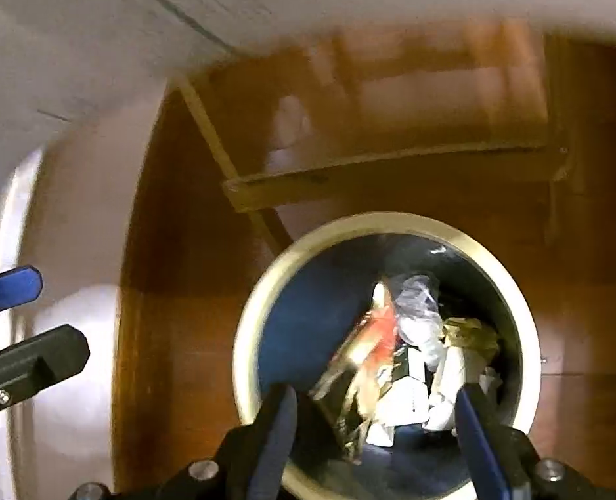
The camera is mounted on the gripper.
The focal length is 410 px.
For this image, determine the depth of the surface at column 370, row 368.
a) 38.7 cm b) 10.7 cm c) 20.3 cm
a
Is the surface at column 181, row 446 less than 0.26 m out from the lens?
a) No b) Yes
a
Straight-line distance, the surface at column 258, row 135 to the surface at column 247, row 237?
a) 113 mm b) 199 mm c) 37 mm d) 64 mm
b
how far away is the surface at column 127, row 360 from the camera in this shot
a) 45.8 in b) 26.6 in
b
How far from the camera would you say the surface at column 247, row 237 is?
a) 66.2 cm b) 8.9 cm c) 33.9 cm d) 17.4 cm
a
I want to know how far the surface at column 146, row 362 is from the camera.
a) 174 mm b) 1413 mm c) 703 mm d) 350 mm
c
